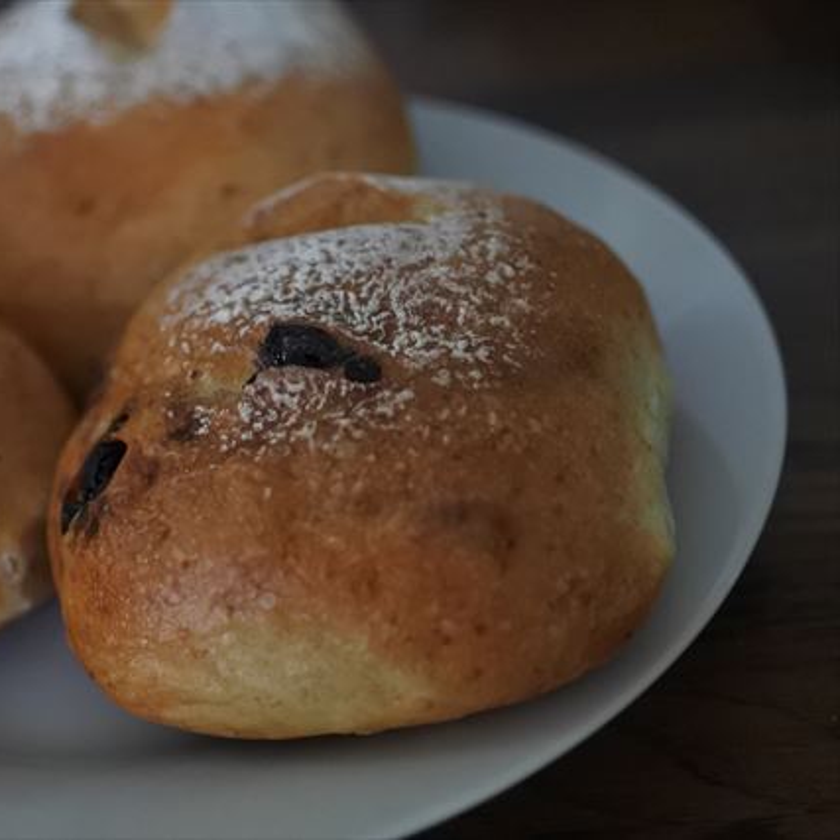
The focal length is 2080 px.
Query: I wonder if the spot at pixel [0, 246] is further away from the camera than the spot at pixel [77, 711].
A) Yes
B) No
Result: A) Yes
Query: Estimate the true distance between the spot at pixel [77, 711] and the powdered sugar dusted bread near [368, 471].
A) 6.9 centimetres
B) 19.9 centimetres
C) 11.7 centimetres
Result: A) 6.9 centimetres
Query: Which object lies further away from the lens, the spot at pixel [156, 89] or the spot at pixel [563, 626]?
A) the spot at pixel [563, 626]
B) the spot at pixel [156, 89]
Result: B) the spot at pixel [156, 89]
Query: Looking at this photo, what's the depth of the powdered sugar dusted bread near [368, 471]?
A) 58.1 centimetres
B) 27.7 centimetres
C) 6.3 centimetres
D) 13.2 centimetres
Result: B) 27.7 centimetres
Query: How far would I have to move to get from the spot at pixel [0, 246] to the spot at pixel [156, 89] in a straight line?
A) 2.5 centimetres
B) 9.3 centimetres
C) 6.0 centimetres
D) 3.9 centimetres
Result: D) 3.9 centimetres
